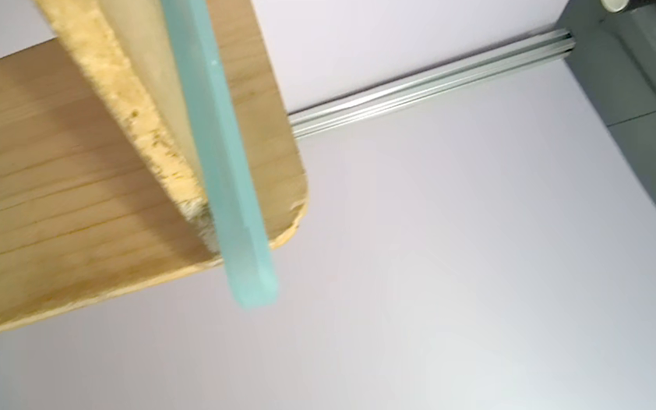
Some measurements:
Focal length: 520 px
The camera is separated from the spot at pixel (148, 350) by 70 centimeters.
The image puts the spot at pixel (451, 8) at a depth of 74 centimeters.
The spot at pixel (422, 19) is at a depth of 74 centimeters.
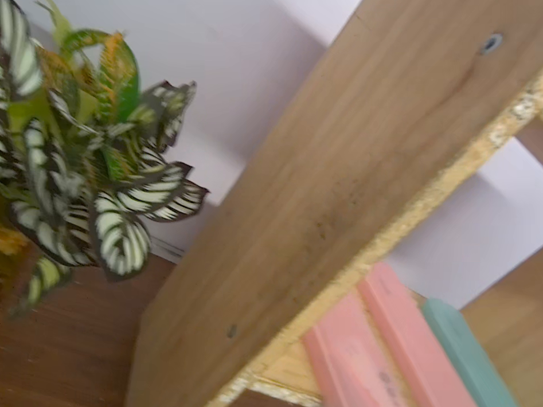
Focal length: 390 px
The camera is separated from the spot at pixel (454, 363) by 42 centimeters.
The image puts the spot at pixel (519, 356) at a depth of 45 centimeters.
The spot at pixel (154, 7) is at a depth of 45 centimeters.
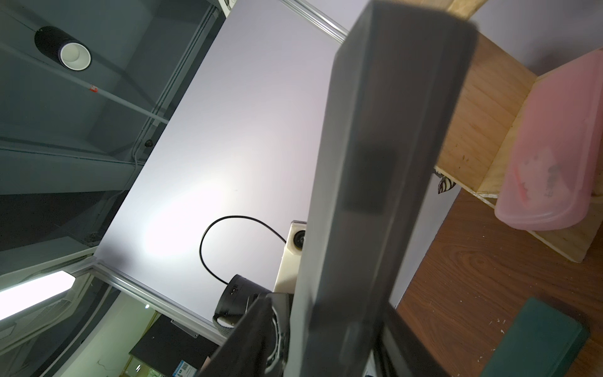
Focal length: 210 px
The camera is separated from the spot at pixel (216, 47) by 68 centimeters.
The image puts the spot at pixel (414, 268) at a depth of 72 centimeters.
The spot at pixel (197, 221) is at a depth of 70 centimeters.
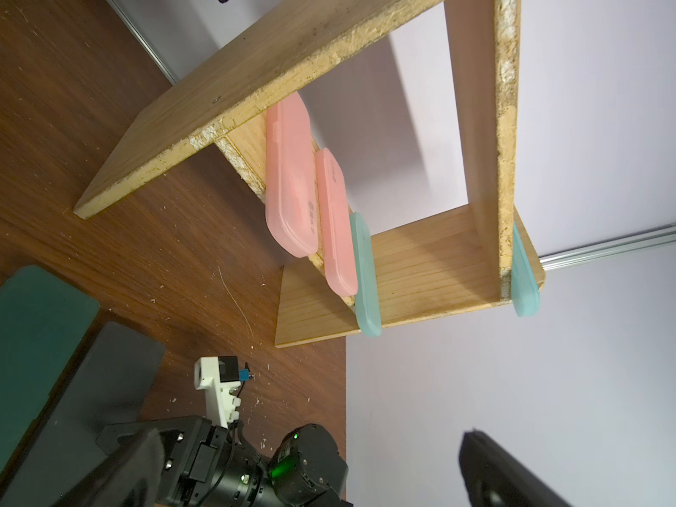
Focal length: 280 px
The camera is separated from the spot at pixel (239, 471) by 26 centimeters.
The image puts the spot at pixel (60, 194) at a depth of 30 centimeters.
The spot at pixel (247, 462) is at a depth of 27 centimeters.
